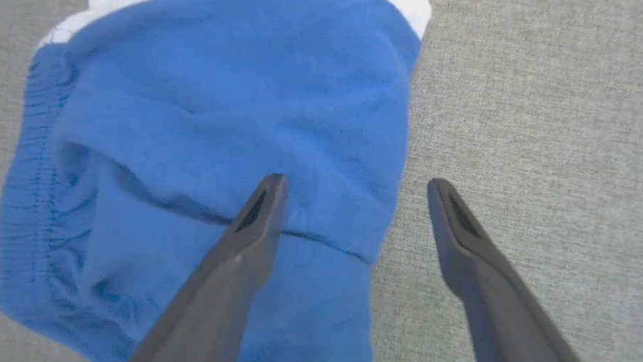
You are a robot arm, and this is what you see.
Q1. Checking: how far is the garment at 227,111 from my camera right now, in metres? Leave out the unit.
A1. 0.114

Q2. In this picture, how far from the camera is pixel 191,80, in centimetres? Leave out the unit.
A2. 11.6

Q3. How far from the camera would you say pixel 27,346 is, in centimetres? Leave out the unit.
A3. 18.2

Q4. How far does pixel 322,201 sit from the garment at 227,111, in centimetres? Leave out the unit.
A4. 4.2

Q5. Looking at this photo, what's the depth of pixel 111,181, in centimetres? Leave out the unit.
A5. 10.9

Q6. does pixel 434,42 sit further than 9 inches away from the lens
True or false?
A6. false

